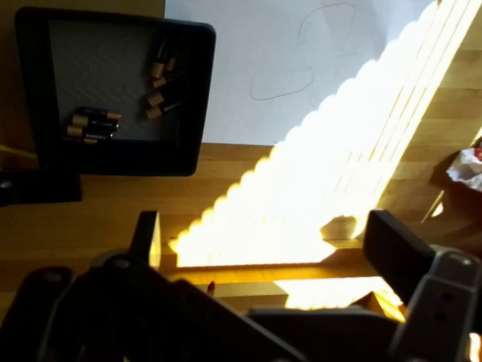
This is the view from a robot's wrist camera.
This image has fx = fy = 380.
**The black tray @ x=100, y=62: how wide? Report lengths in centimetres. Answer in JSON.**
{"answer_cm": 17.4}

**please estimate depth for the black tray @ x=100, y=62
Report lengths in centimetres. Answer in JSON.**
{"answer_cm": 38.9}

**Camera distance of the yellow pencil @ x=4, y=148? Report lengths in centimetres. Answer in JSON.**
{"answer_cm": 44.3}

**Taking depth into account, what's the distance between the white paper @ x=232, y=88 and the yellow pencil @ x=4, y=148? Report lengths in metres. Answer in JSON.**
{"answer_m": 0.269}

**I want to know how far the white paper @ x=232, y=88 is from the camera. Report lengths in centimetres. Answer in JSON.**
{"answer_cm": 43.0}

